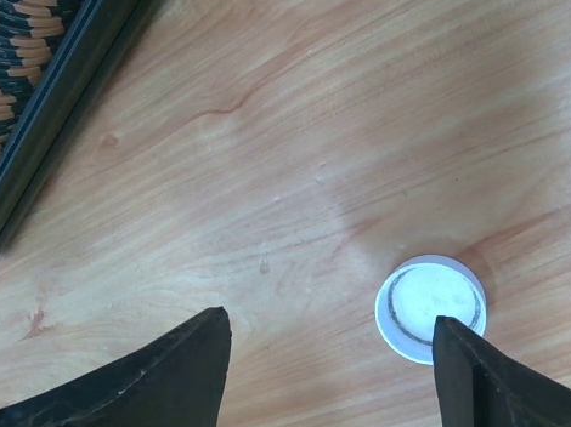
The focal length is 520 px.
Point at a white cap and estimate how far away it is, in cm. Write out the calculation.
Position in the image: (431, 289)
Edges: (381, 335), (477, 279)
Apparent size = sqrt((477 - 381)^2 + (335 - 279)^2) = 111 px
Actual size: about 4.1 cm
Depth = focal length * actual size / apparent size = 520 * 4.1 / 111 = 19.2 cm
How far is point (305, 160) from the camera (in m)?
0.20
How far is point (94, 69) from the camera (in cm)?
18.8
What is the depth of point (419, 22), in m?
0.17
